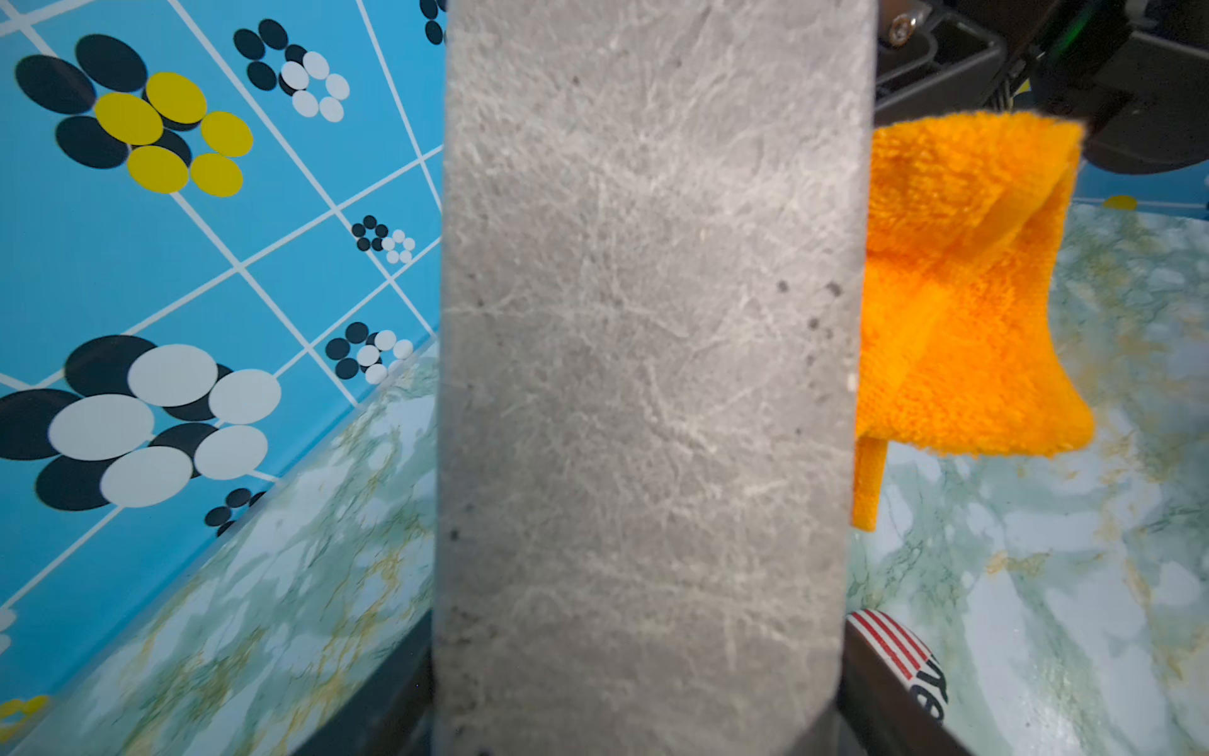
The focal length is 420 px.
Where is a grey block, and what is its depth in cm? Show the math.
Position in the image: (657, 145)
Opposite edges: (443, 371), (855, 383)
Apparent span = √((855 − 443)² + (383 − 371)²) = 412 px
Real span ≈ 5.9 cm
Depth = focal length × real span ÷ apparent span = 420 × 5.9 ÷ 412 = 6.0 cm
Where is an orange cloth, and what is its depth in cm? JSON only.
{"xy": [967, 387], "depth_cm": 9.1}
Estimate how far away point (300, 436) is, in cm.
49.4
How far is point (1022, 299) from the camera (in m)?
0.092
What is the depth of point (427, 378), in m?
0.502
